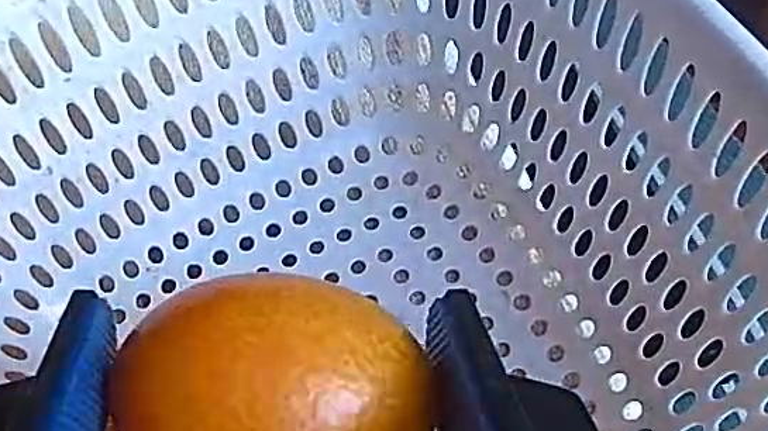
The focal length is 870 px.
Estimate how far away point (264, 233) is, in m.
0.206
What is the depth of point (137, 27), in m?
0.186
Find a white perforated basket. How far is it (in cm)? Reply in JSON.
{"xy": [395, 68], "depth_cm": 20.3}
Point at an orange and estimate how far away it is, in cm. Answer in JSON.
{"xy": [269, 404], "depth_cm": 10.0}
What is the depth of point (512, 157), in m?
0.191
